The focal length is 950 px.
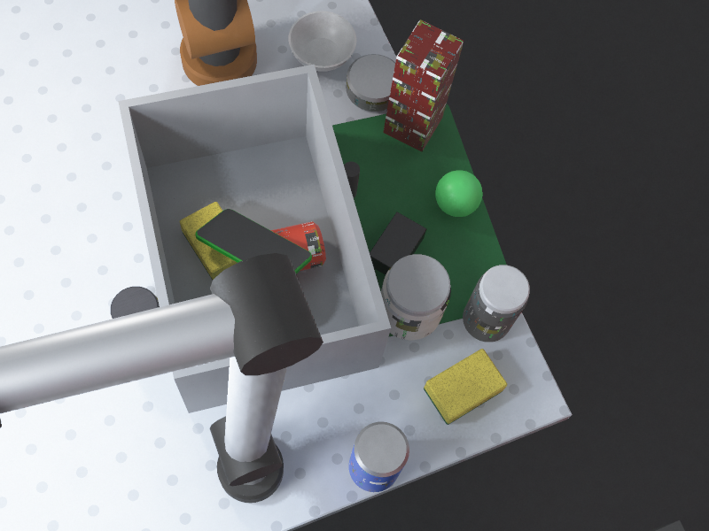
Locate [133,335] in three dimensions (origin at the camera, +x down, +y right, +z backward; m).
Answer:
(0.051, -0.159, -0.684)

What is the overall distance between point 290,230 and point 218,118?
0.605 ft

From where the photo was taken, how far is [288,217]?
1.36 meters

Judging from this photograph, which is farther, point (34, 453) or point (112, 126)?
point (112, 126)

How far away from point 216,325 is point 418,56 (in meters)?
0.67

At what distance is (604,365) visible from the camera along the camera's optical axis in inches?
84.16

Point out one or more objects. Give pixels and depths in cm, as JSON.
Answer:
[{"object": "sponge", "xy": [464, 386], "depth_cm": 125.2}, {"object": "can", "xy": [378, 457], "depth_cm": 112.2}]

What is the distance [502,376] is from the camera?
126.2 centimetres

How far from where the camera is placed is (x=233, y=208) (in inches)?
53.66

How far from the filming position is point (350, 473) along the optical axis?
121.9 centimetres

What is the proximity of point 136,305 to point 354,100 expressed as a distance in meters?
0.47

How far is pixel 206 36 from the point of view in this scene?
1.33m

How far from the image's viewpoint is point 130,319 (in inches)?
27.30

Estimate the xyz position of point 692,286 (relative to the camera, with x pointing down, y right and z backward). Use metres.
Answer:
(0.049, 0.790, -2.225)

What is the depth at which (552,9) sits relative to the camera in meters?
2.50

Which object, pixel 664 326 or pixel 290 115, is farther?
pixel 664 326

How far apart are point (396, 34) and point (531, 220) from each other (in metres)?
0.60

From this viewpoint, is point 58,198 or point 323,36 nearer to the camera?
point 58,198
